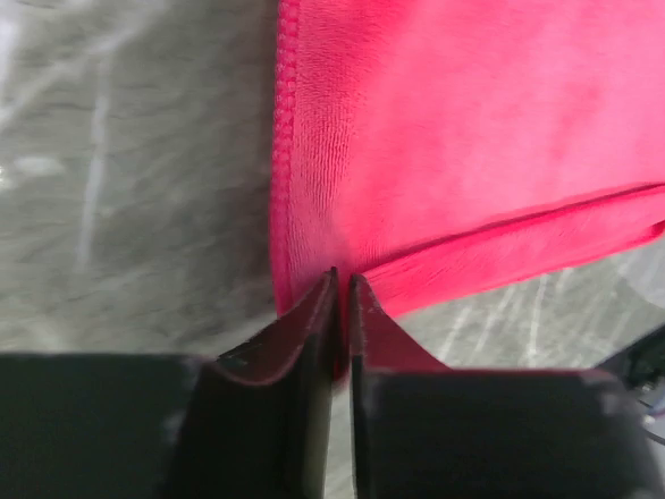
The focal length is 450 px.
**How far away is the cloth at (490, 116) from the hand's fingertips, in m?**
0.088 m.

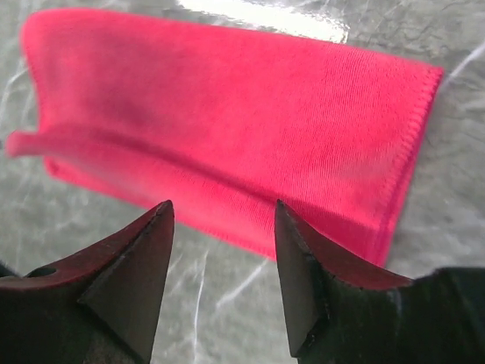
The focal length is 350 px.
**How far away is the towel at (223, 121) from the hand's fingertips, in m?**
0.093 m.

